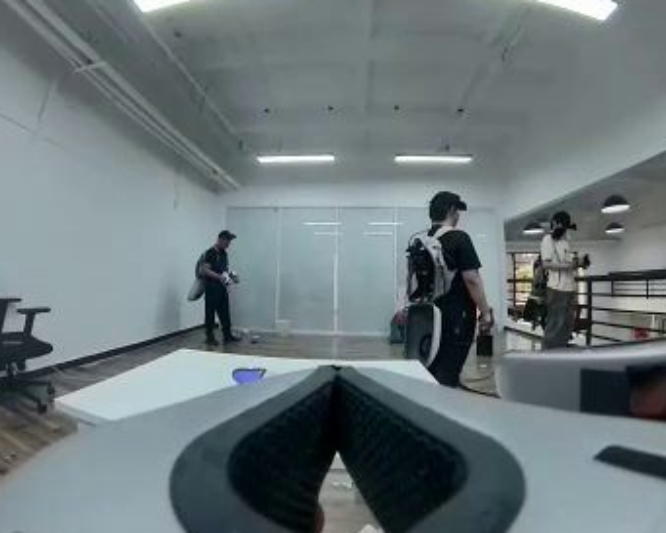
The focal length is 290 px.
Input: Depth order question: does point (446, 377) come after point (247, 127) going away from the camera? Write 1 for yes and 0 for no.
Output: 0
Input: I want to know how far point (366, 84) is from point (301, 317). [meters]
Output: Approximately 3.86 metres.
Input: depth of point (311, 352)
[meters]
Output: Roughly 4.00 metres.
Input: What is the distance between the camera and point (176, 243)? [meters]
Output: It's about 4.03 metres away.
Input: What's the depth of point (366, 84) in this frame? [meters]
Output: Approximately 3.48 metres.
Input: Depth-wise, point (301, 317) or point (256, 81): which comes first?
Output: Point (256, 81) is closer.
